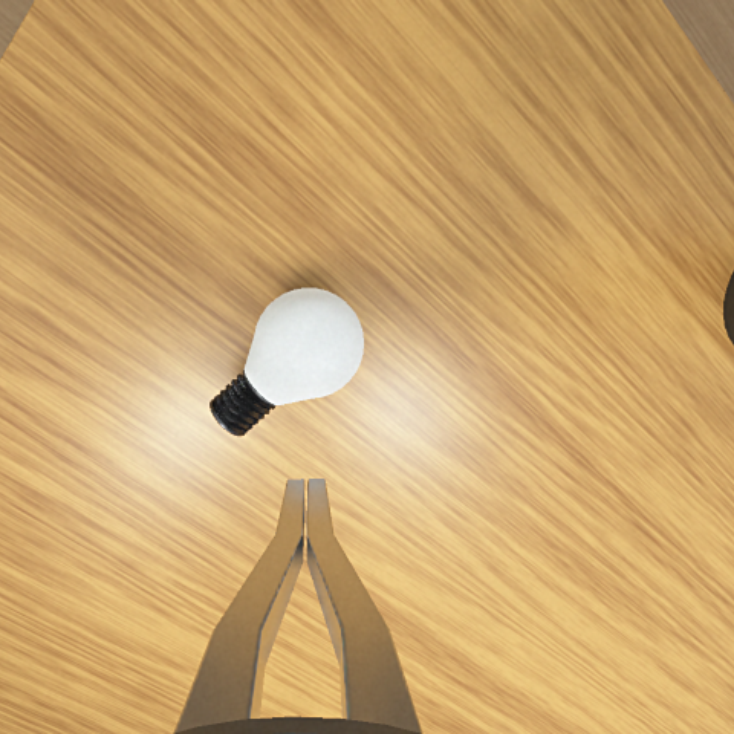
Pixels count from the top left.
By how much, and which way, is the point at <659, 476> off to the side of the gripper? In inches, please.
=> Right by 9.3in
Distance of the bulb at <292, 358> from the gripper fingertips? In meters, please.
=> 0.056m
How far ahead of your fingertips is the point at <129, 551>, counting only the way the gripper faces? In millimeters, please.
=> 70mm
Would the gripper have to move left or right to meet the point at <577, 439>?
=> Right
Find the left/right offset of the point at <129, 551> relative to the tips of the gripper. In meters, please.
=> Left by 0.119m
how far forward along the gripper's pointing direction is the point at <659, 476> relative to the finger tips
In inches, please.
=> 3.6in
